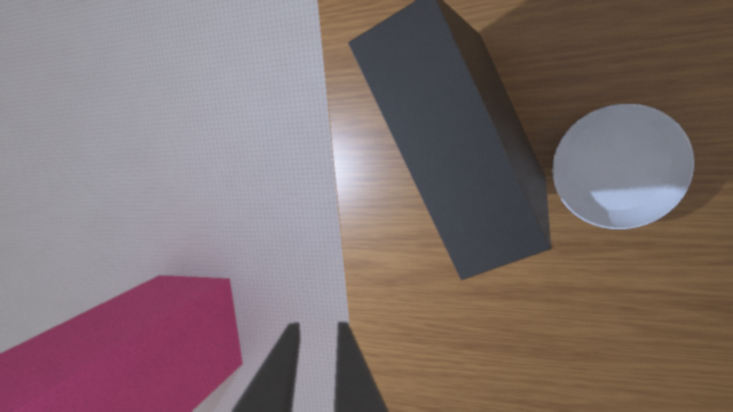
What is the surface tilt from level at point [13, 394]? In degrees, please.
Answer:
90°
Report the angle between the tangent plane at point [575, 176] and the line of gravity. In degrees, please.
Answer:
90°
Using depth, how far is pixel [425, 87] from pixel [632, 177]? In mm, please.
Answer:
293 millimetres
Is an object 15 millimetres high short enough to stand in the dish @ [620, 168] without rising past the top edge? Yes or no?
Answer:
yes
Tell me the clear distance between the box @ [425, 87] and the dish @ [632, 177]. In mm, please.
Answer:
7 millimetres
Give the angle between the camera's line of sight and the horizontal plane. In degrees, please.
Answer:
67°
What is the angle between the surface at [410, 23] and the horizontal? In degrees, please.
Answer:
0°
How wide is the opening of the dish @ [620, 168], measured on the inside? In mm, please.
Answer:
113 millimetres
